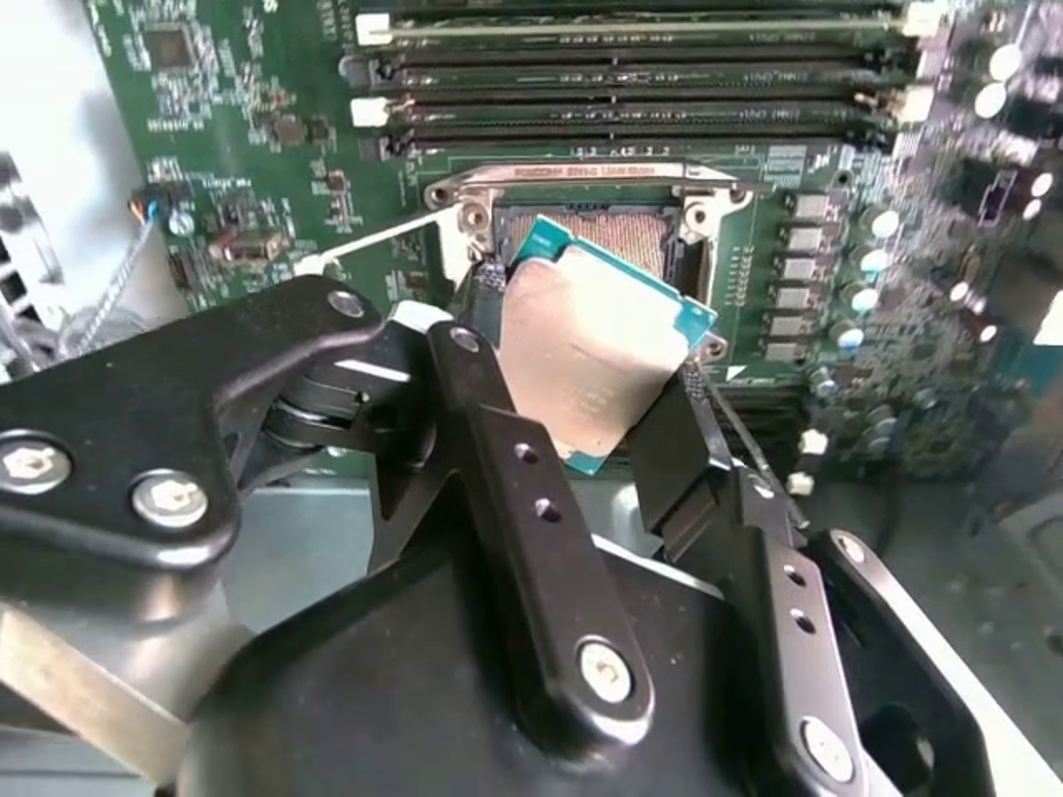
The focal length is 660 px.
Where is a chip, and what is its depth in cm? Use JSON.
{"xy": [168, 45], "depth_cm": 18.8}
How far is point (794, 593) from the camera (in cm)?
9.2
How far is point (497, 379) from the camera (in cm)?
10.8
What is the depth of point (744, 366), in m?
0.24
